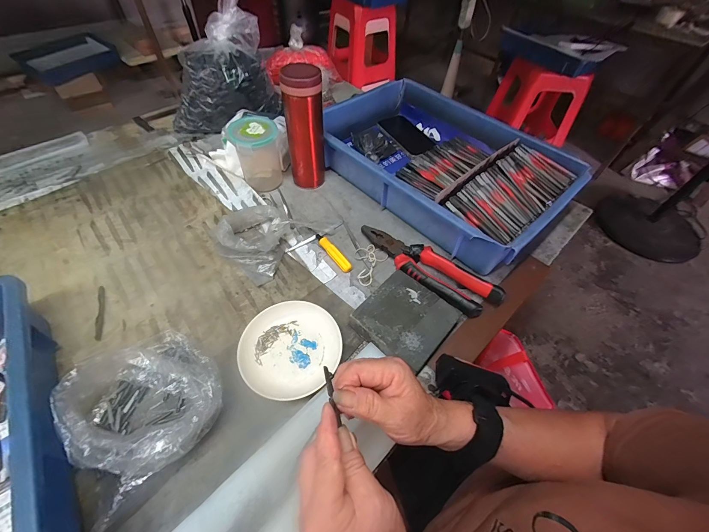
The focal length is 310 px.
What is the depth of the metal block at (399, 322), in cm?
40.0
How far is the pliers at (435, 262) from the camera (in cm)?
45.5
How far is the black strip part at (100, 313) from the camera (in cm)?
39.8
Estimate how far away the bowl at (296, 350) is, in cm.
37.5
